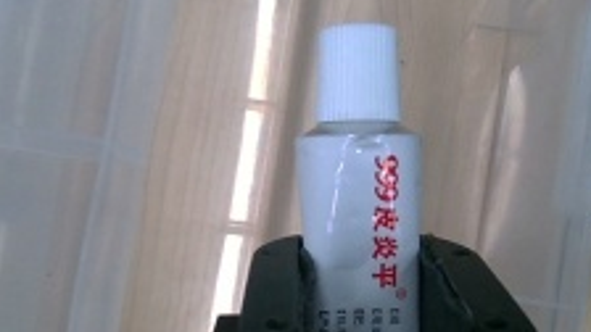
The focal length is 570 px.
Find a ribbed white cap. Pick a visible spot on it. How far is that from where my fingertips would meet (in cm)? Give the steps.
Where the fingertips would meet: pixel (352, 285), depth: about 11.2 cm
Ribbed white cap: pixel (357, 67), depth: about 10.1 cm
Forward = object depth - fingertip depth = 10.1 - 11.2 = -1.1 cm
Right of the fingertips: about 0.0 cm
Down from the fingertips: about -4.0 cm
Distance = sqrt(forward^2 + right^2 + down^2) = sqrt((-1.1)^2 + 0.0^2 + (-4.0)^2) = 4.1 cm
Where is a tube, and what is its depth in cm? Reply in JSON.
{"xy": [365, 264], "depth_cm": 9.7}
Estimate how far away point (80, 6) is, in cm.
26.4
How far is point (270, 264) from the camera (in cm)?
9.6
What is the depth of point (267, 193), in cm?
25.7
